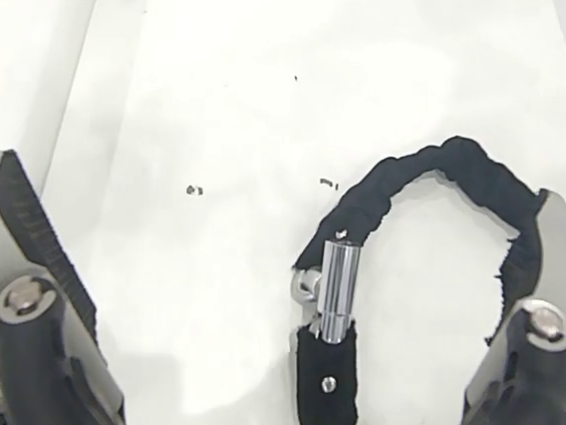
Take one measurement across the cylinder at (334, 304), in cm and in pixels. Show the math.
True size ≈ 5.1 cm
Edge pixels: (330, 343), (342, 238)
Size in the image = √((342 − 330)² + (343 − 238)²) = 106 px
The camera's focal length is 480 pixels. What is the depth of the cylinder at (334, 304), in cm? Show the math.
Distance = focal length × true size ÷ size in the image = 480 × 5.1 ÷ 106 = 23.1 cm
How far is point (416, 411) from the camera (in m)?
0.246
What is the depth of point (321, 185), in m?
0.291
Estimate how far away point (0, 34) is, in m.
0.251
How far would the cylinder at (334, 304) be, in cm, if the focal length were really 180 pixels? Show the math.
Distance = focal length × true size ÷ size in the image = 180 × 5.1 ÷ 106 = 8.7 cm
